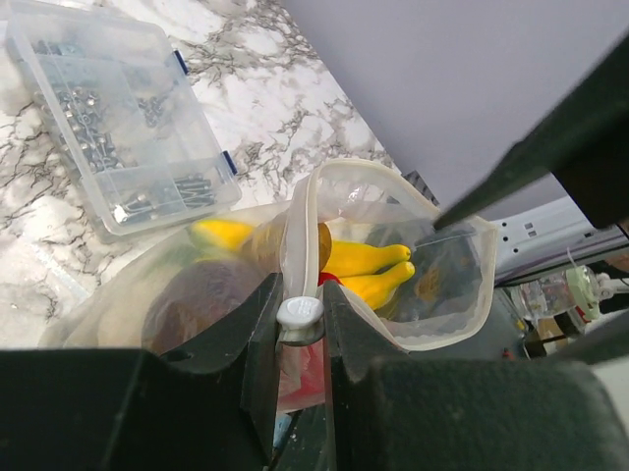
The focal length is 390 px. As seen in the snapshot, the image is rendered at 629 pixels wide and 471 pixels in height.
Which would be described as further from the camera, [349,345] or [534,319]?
[534,319]

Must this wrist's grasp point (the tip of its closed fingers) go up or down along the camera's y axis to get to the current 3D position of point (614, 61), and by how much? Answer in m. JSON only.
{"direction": "up", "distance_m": 0.085}

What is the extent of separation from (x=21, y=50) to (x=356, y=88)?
1.803 ft

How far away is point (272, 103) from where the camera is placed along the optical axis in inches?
21.80

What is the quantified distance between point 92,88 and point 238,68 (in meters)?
0.223

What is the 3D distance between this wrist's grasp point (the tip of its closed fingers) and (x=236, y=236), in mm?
102

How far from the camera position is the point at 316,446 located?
39.4cm

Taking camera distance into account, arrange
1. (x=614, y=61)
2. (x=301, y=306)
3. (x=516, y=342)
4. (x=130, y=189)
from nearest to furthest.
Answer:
(x=301, y=306) < (x=614, y=61) < (x=130, y=189) < (x=516, y=342)

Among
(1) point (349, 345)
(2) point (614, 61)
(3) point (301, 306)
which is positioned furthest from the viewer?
(2) point (614, 61)

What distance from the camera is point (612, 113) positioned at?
0.141m

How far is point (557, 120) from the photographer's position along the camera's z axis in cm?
15.0

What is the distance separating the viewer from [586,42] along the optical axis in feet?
1.900

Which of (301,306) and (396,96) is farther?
(396,96)

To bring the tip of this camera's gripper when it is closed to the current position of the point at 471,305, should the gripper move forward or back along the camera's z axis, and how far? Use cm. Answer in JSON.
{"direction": "forward", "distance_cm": 10.8}

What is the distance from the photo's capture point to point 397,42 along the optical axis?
67.4 centimetres

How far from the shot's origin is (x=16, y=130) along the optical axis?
0.299 metres

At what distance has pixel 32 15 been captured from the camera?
1.093 feet

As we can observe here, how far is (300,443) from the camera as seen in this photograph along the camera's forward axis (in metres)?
0.383

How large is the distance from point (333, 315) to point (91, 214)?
0.955 ft

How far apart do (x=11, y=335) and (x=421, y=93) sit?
68.9 cm

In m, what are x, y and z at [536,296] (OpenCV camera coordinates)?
(0.535, 0.139, 0.933)

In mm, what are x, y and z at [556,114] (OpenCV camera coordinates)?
(95, -50, 151)

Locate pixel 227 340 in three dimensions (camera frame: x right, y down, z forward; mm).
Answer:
(-20, 22, 84)

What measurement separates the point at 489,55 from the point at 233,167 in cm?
50.3

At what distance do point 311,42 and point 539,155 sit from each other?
2.195 feet

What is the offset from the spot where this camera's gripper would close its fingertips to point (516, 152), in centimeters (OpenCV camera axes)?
(8.8, -5.5, 0.8)

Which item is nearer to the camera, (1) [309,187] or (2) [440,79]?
(1) [309,187]
